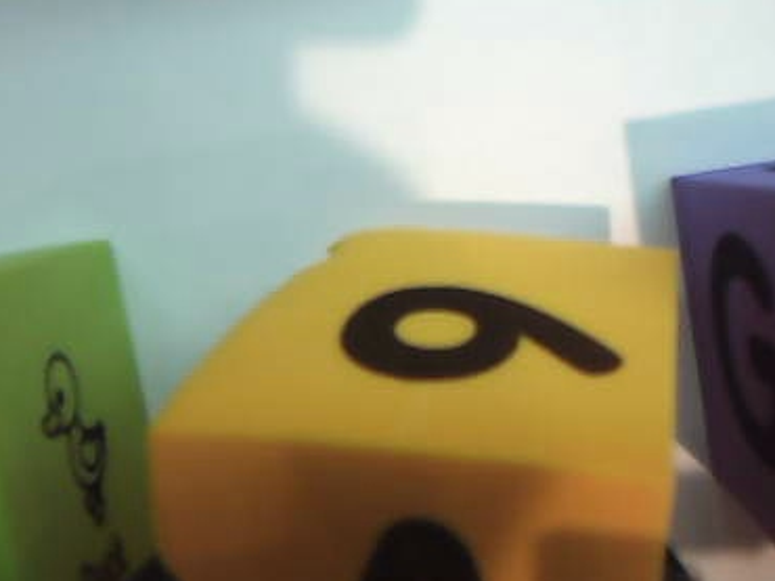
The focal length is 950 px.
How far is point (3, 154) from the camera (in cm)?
14.4
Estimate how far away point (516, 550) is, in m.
0.083
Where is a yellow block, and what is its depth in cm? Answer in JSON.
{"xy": [413, 472], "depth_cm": 8.3}
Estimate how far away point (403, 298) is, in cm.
11.6
